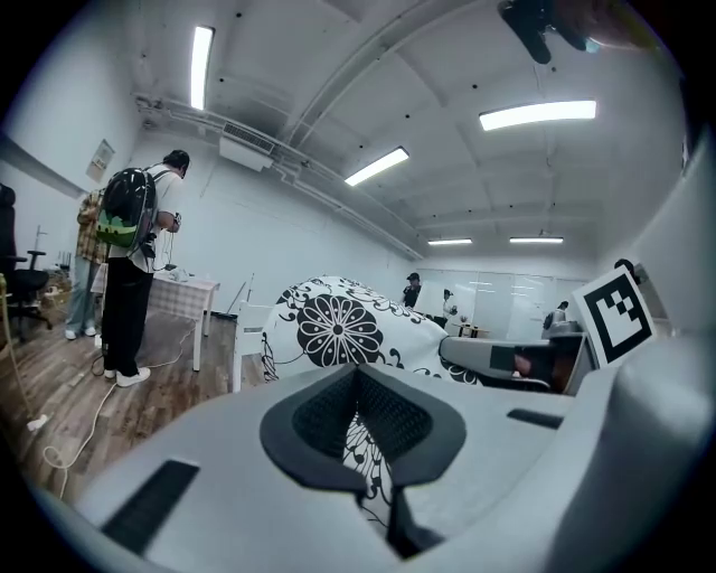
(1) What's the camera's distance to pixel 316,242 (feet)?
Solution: 12.1 feet
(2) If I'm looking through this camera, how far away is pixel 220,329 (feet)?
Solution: 6.7 feet
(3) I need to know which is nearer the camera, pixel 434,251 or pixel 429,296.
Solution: Pixel 429,296
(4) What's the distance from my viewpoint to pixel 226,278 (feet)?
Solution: 8.5 feet
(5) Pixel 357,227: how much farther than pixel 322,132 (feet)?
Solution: 6.8 feet
